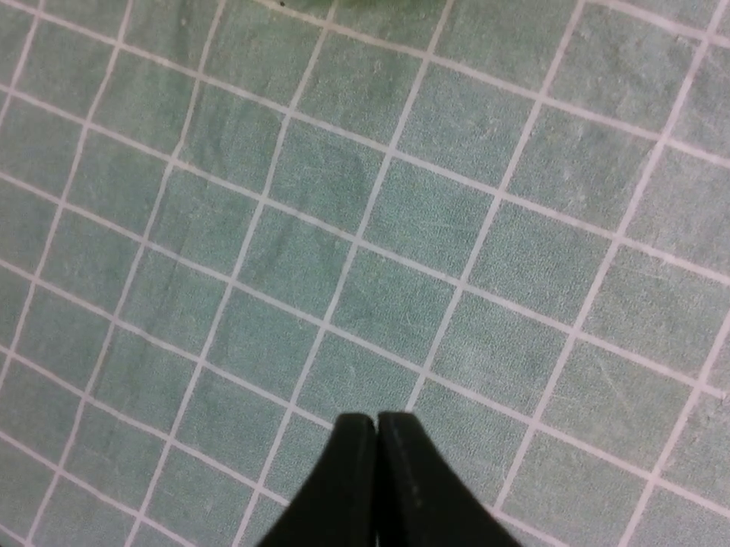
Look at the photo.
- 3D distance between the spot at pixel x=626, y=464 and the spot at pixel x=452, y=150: 142 mm
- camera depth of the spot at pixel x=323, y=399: 298 mm
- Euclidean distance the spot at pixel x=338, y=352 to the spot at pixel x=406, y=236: 58 mm
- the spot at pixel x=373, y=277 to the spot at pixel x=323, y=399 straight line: 57 mm
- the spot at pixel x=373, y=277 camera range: 293 mm
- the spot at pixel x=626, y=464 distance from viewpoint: 269 mm
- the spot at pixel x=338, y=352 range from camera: 297 mm
